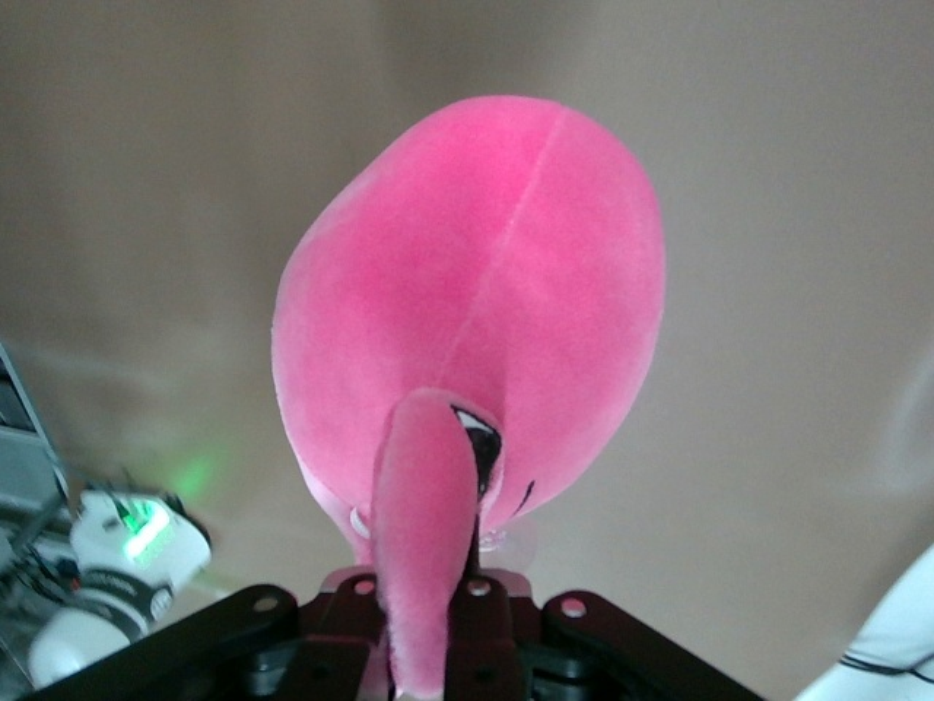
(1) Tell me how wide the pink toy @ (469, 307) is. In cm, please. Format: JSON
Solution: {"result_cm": 10.7}
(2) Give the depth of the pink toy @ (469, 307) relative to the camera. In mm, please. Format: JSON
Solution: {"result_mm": 141}
